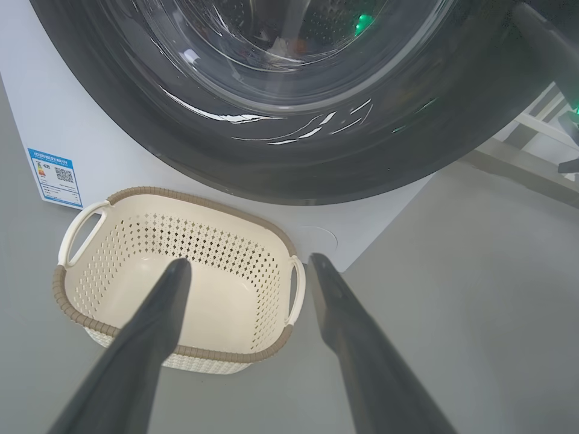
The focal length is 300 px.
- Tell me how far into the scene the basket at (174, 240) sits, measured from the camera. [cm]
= 46.4
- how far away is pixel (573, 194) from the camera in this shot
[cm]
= 128.6
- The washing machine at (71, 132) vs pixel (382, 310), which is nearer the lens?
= washing machine at (71, 132)
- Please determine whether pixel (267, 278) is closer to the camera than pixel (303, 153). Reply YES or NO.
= NO
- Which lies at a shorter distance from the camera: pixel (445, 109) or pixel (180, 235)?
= pixel (445, 109)
